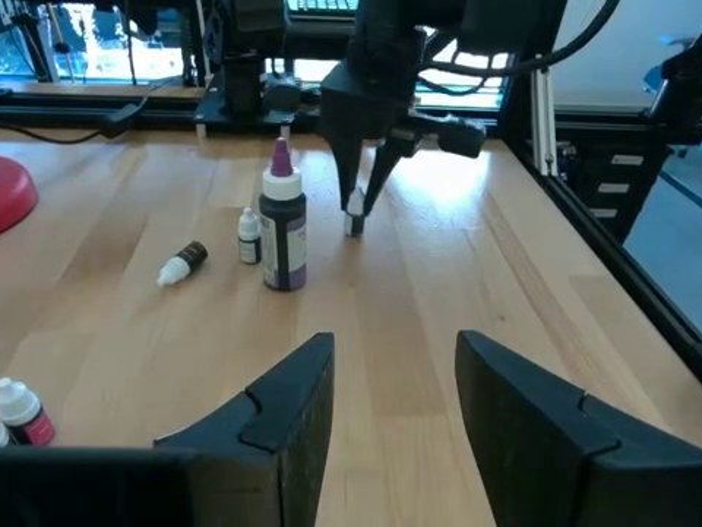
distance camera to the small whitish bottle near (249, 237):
15 in
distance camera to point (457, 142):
14 in
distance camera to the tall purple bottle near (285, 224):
13 in
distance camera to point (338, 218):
19 in
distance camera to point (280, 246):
14 in
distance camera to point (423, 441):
11 in
